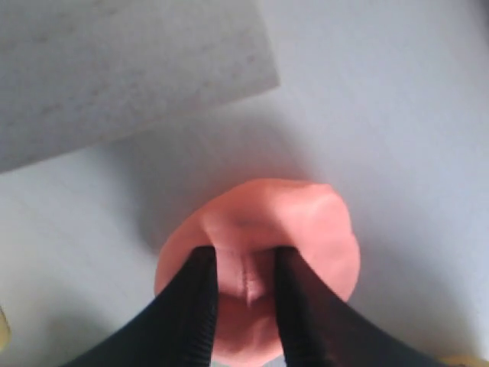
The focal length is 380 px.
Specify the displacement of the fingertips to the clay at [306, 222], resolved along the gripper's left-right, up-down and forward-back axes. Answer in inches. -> 0.7 right; 0.7 up; 0.0 forward
